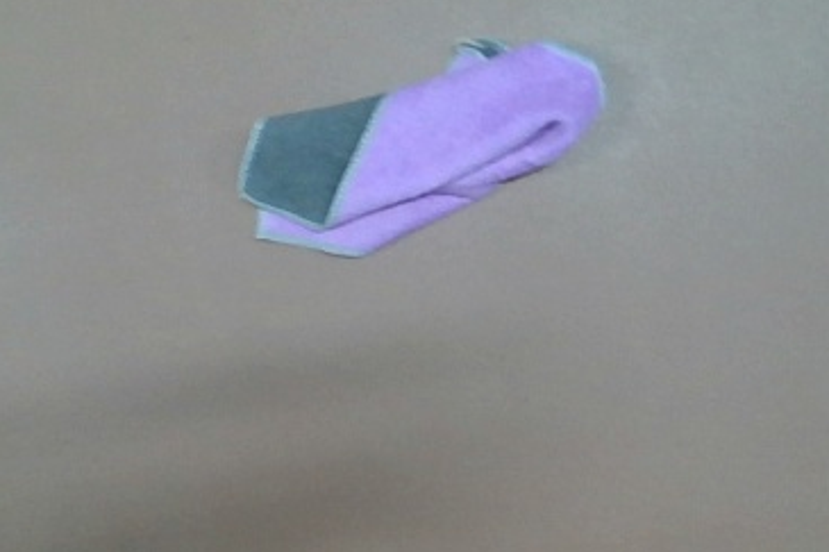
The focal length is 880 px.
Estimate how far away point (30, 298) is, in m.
0.61
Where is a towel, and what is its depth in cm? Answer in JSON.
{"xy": [348, 178], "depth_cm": 57.8}
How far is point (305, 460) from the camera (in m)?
0.63
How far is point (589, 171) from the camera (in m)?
0.58
